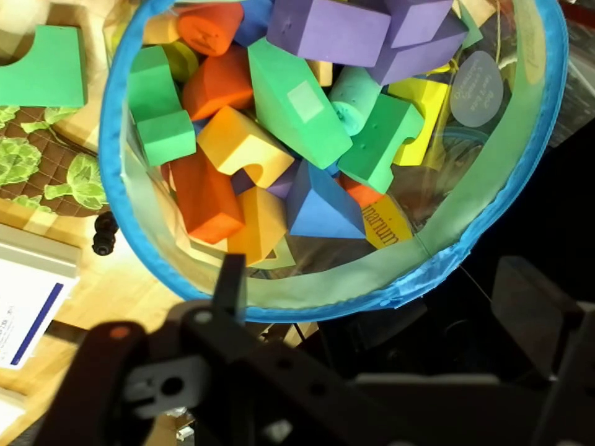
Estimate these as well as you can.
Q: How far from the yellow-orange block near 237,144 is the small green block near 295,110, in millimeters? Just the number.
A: 52
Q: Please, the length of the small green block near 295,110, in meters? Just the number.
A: 0.115
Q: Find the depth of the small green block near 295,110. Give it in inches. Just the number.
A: 13.8
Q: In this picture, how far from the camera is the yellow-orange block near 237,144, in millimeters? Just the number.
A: 346
